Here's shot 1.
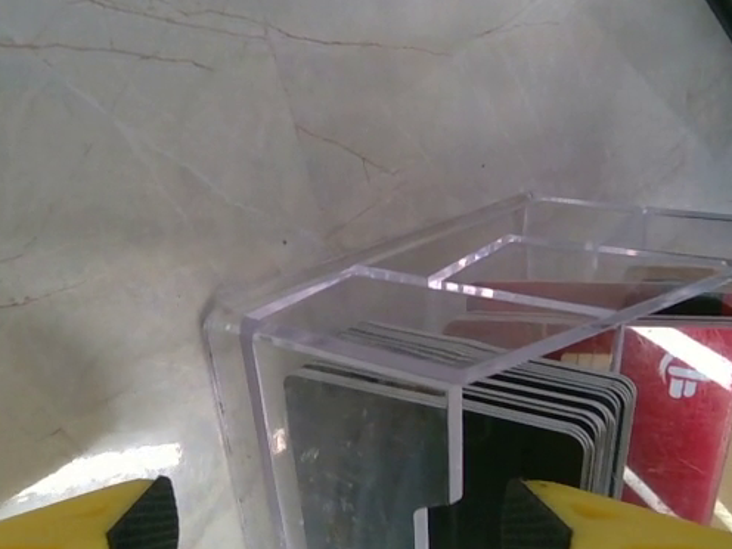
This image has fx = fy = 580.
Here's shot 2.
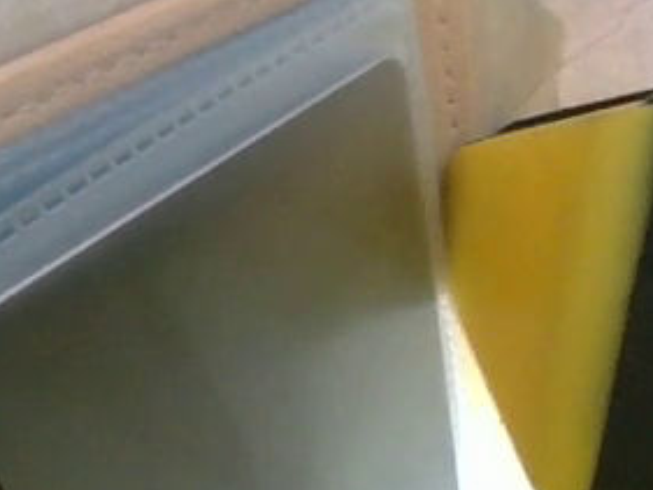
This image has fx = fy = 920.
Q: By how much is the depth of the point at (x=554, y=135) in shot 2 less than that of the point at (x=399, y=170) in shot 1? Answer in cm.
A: 5.1 cm.
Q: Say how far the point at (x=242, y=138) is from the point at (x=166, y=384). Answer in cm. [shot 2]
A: About 2.3 cm.
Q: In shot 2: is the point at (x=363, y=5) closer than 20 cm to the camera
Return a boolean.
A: True
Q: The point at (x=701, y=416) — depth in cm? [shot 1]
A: About 11.6 cm.
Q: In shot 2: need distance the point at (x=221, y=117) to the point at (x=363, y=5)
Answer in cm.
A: About 2.0 cm.
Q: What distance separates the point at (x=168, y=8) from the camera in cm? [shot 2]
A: About 7.8 cm.
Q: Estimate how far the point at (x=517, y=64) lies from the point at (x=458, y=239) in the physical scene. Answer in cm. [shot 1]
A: About 4.4 cm.
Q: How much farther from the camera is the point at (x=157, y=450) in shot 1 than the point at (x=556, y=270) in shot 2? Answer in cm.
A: 3.1 cm.
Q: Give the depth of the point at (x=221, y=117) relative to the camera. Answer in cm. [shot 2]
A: About 8.1 cm.
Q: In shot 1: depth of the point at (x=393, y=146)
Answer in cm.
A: About 12.4 cm.
